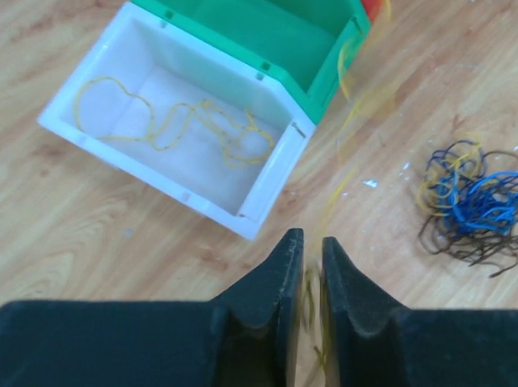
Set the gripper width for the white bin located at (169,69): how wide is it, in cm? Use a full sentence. A grasp on the white bin located at (169,69) requires a jaw opening of about 11.9 centimetres.
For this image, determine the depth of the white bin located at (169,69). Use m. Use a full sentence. From the viewpoint of this photo, the white bin located at (169,69) is 0.375 metres away.
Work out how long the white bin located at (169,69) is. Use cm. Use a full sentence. Lengthwise, the white bin located at (169,69) comes in at around 18.5 centimetres.
